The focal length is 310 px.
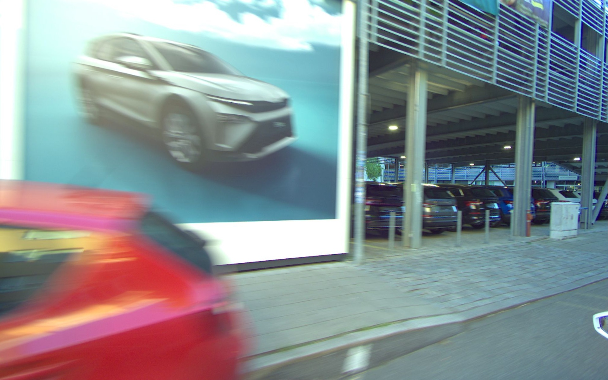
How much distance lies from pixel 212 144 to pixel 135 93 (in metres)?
1.19

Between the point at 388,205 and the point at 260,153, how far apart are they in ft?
15.2

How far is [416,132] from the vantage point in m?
7.66

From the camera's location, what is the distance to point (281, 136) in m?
5.34

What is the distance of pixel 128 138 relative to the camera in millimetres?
4222

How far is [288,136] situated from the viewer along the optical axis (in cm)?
545

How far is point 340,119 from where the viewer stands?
5866 mm

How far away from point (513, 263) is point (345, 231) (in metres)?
3.61

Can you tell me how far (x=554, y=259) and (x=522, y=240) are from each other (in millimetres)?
2279

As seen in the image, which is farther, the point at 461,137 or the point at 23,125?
the point at 461,137

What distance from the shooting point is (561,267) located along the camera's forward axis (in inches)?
251

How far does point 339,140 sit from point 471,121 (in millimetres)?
14523

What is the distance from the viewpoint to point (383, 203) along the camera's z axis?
8.49 metres

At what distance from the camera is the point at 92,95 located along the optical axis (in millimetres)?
3970

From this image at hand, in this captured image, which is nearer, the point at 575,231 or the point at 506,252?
the point at 506,252

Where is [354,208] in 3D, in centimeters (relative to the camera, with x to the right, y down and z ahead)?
(92, 30, 598)

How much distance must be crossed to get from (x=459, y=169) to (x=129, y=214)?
179 ft

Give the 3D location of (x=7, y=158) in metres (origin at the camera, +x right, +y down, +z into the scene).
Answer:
(-3.42, -0.37, 3.57)

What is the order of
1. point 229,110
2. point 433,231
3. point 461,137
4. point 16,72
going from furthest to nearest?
1. point 461,137
2. point 433,231
3. point 229,110
4. point 16,72

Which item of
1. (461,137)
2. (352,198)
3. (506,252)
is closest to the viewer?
(352,198)

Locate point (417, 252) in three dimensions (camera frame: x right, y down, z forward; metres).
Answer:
(2.48, 1.29, 6.94)

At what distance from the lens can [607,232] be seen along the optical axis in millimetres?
11302
